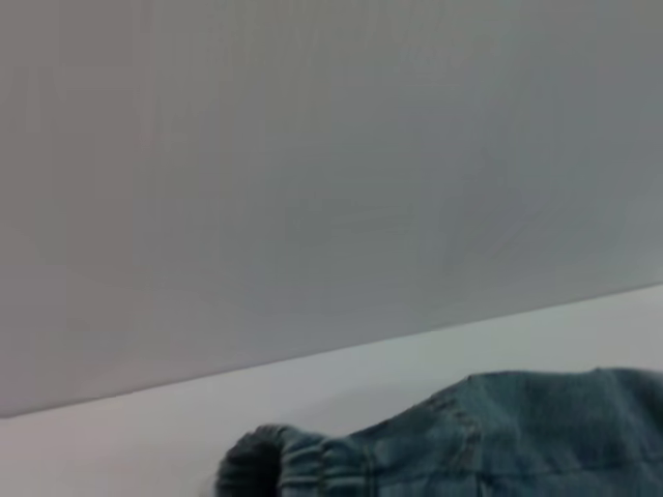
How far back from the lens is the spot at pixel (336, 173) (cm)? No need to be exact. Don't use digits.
thirty-two centimetres
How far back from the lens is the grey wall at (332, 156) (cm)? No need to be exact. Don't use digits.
thirty-one centimetres
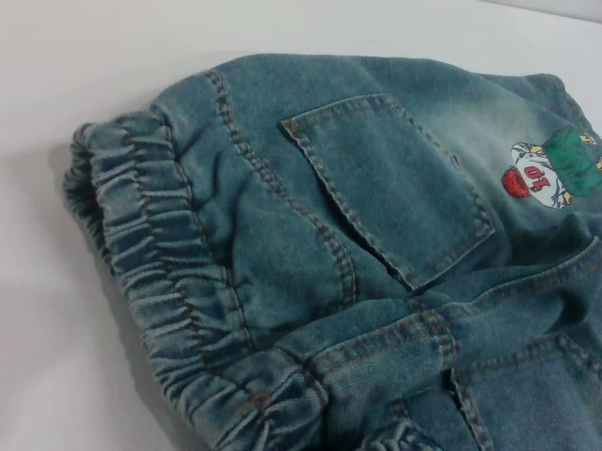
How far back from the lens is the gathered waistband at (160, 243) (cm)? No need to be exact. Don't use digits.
twenty-three centimetres
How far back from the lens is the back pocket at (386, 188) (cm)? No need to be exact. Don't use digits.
thirty-four centimetres
